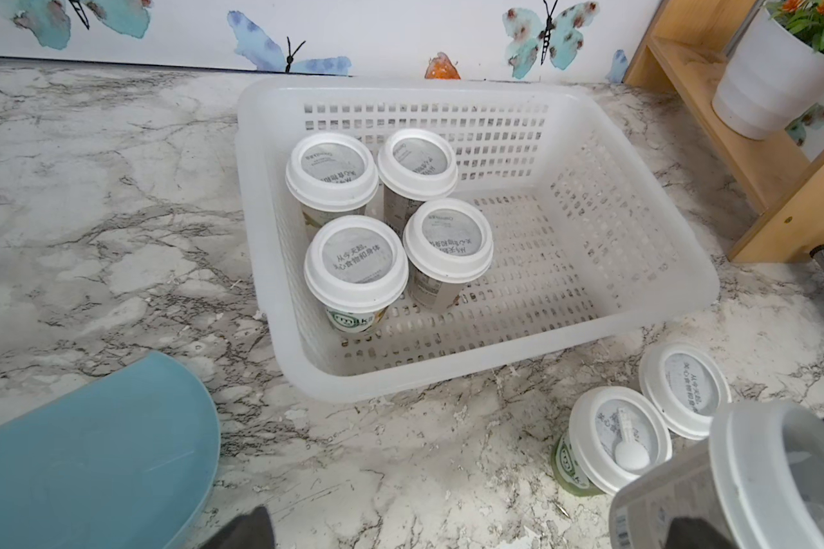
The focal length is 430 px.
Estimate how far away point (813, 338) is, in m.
0.510
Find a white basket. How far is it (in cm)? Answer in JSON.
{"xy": [600, 266], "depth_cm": 43.9}
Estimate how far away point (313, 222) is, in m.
0.349
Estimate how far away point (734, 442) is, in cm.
12.6
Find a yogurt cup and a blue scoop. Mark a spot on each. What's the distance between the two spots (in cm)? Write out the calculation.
Yogurt cup: at (356, 269), depth ≈ 29.3 cm
Blue scoop: at (43, 516), depth ≈ 24.7 cm
Gap in the image plane ≈ 21.5 cm
Depth gap = 29.3 - 24.7 = 4.6 cm
Straight-line distance = √(gap in the image plane² + depth gap²) = √(21.5² + 4.6²) = 22.0 cm
